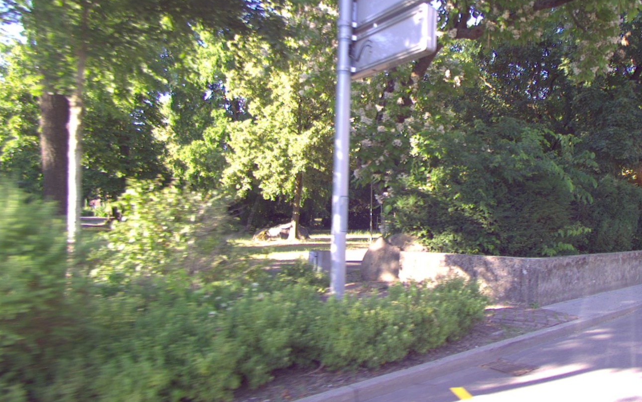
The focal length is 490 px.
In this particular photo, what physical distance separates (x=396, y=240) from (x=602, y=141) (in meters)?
7.94

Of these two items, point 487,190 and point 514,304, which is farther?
point 487,190

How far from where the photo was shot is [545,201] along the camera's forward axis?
987 cm

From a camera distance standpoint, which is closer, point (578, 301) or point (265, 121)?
point (578, 301)

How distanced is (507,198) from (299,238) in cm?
1638

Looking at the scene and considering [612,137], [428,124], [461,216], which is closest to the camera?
[461,216]

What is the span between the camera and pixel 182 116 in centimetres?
3521

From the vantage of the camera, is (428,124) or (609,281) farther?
(428,124)

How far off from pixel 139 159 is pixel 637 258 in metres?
29.5

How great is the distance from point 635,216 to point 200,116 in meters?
26.8

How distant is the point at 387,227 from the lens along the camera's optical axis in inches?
437

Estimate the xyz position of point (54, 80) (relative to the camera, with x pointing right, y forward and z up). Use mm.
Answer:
(-3036, 6114, 1318)

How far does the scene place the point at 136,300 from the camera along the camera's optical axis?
4458 millimetres

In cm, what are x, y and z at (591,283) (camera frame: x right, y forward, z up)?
(534, 917, -157)

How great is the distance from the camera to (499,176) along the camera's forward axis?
9639mm

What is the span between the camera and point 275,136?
23545mm

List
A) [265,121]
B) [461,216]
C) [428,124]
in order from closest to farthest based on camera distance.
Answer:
[461,216], [428,124], [265,121]

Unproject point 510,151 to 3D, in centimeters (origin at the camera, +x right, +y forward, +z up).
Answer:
(393, 990, 100)

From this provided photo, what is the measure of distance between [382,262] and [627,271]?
18.2 feet

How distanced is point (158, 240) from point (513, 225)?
683cm

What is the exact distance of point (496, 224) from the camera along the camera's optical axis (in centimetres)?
948

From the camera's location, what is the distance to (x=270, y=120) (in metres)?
25.0

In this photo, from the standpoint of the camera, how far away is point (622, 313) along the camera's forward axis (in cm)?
779
